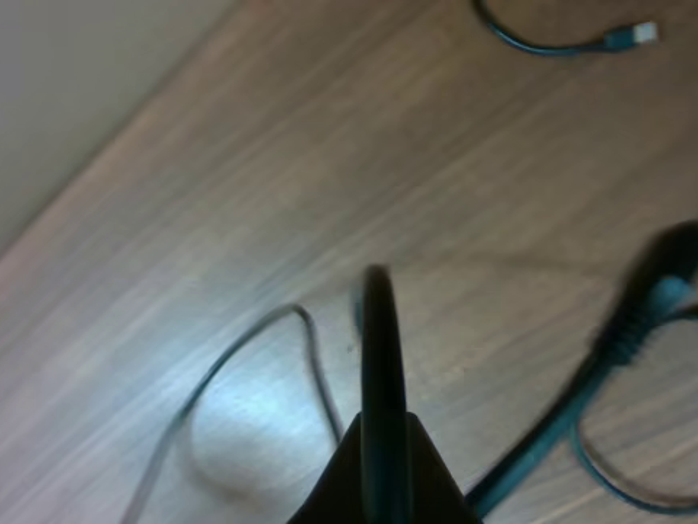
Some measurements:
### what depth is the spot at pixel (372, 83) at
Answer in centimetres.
39.5cm.

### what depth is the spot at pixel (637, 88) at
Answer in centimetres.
31.6cm.

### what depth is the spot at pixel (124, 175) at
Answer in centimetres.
49.8cm.

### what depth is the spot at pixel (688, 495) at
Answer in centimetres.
30.1cm.

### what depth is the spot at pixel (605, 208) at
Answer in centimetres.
32.4cm.

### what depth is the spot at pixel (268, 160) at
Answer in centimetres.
43.3cm.

